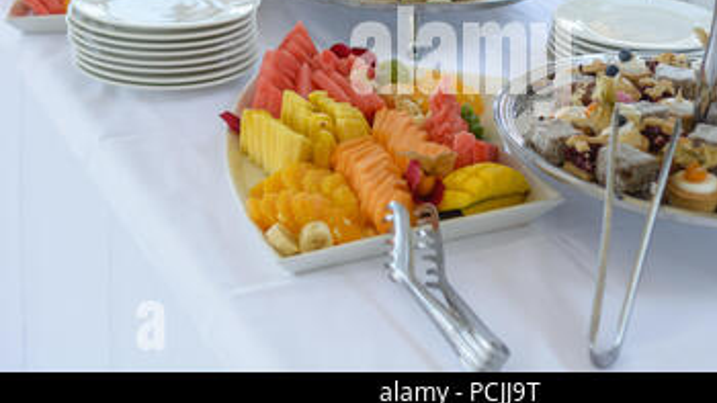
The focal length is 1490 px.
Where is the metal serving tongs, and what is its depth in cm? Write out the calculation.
Position in the image: (642, 250)
Edge pixels: (601, 367), (619, 107)
Apparent span = sqrt((619 - 601)^2 + (367 - 107)^2) = 261 px
True span: about 20.8 cm
Distance = focal length * true span / apparent span = 1490 * 20.8 / 261 = 118.7 cm
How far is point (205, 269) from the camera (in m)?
1.281
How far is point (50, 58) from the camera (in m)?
1.675
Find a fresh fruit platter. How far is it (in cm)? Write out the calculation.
Position in the image: (365, 154)
Edge pixels: (230, 133), (558, 199)
Apparent span = sqrt((558 - 230)^2 + (199 - 133)^2) = 335 px
True span: about 31.2 cm
Distance = focal length * true span / apparent span = 1490 * 31.2 / 335 = 138.8 cm
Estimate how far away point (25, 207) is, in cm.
166.5
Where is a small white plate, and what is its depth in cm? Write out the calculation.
Position in the image: (164, 1)
Edge pixels: (70, 3), (259, 1)
Apparent span = sqrt((259 - 70)^2 + (3 - 1)^2) = 189 px
True span: about 21.2 cm
Distance = focal length * true span / apparent span = 1490 * 21.2 / 189 = 167.1 cm
